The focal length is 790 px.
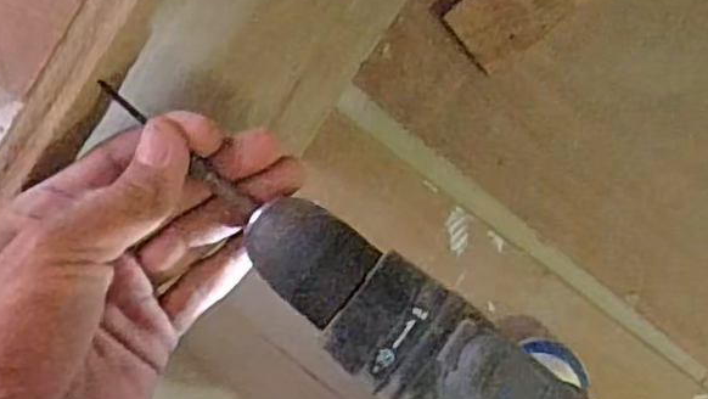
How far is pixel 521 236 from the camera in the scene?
3.013ft

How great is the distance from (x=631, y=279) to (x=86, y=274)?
0.744 metres

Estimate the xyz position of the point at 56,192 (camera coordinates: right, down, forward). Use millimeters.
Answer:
(-115, -3, 319)

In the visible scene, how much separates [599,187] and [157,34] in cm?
66.0

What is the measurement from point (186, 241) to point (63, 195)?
0.163 ft

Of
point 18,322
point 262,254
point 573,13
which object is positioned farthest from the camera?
point 573,13

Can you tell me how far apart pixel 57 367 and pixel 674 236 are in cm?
76.3

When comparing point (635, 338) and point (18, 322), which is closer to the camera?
point (18, 322)

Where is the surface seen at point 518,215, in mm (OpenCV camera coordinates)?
(194, 19, 916)

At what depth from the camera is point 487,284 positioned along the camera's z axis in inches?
36.54

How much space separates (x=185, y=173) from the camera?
0.311 m

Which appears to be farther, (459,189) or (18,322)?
(459,189)

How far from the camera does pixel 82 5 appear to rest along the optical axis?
0.310 meters

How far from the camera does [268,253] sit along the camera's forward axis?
0.990ft

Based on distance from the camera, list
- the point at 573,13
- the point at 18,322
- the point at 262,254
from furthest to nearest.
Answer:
the point at 573,13
the point at 262,254
the point at 18,322

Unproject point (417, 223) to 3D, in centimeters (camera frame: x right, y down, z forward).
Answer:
(7.6, 2.7, 92.5)

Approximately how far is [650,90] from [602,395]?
1.192ft

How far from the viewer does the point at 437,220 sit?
0.923 m

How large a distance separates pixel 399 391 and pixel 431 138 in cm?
64.4

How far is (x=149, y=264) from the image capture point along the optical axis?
329 mm

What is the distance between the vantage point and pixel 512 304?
3.053ft

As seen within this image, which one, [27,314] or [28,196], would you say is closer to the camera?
[27,314]

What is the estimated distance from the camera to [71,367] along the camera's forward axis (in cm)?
28.3
